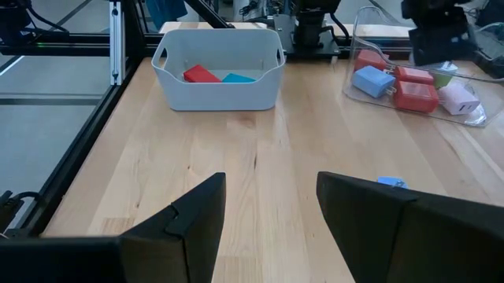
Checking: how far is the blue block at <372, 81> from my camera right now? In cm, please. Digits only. 43.6
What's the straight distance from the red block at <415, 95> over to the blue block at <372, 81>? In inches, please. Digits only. 2.8
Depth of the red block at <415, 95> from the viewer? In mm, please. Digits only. 410
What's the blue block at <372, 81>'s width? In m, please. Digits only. 0.060
